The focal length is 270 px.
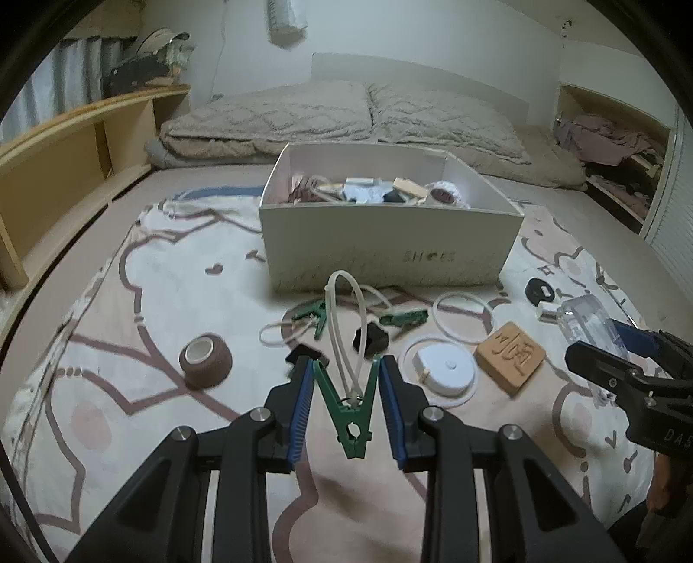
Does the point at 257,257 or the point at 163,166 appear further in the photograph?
the point at 163,166

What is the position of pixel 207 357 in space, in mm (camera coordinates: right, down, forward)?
(-114, 51, 198)

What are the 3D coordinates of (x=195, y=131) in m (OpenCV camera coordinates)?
(-0.467, -0.520, 0.620)

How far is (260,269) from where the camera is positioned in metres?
0.33

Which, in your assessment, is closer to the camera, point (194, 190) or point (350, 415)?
point (350, 415)

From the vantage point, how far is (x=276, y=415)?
3.04 inches

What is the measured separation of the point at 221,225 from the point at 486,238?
0.40m

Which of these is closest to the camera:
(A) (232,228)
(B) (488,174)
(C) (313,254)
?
(C) (313,254)

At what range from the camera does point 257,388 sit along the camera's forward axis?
208 millimetres

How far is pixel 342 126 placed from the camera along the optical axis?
2.315ft

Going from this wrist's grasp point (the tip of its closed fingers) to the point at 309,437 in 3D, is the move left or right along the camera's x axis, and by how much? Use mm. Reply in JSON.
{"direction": "left", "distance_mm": 25}

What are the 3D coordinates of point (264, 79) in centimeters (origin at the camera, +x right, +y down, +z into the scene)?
(-33.6, -92.5, 81.4)

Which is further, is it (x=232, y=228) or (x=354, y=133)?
(x=354, y=133)

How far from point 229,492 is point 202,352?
0.18 m

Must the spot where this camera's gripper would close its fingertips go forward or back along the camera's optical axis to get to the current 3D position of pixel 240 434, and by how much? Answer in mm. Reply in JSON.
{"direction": "back", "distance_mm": 65}

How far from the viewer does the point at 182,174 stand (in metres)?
0.63

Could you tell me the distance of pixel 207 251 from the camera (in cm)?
35.5

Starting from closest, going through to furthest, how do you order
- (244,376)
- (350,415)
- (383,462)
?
(350,415) → (383,462) → (244,376)

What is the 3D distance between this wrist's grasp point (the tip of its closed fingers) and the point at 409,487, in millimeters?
115

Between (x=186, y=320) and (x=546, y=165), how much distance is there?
1350mm

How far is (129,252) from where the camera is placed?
296 mm

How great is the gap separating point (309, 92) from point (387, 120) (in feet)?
1.01

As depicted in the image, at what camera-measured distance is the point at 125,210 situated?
456 millimetres

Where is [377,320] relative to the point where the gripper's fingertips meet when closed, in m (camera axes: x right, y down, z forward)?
(0.036, -0.010, 0.146)

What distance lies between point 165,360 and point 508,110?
1.64 m

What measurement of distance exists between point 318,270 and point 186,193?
17.16 inches

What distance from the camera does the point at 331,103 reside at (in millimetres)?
719
